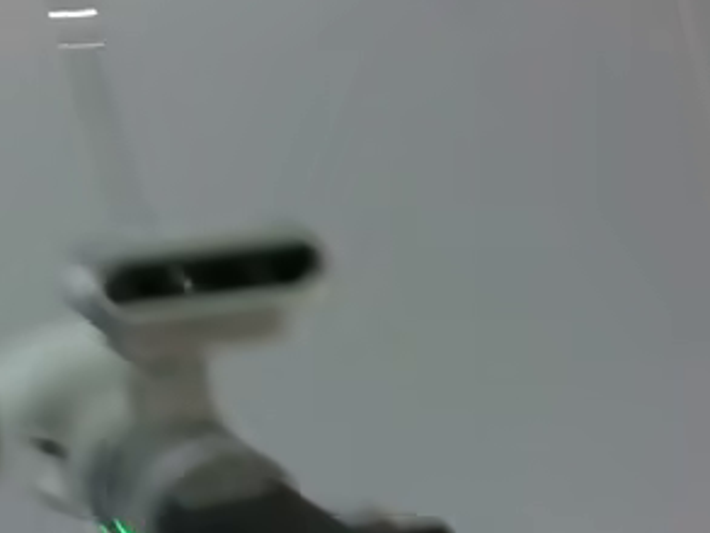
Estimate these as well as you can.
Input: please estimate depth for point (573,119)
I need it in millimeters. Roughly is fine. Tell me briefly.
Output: About 974 millimetres.
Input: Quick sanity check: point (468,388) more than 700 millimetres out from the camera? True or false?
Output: True.
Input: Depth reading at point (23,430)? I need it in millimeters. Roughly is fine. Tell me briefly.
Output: Depth: 600 millimetres.
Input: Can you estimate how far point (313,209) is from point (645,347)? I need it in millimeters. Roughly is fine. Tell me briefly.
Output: Looks like 243 millimetres.
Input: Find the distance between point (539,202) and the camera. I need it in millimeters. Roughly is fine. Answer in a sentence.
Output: The camera is 968 millimetres from point (539,202).
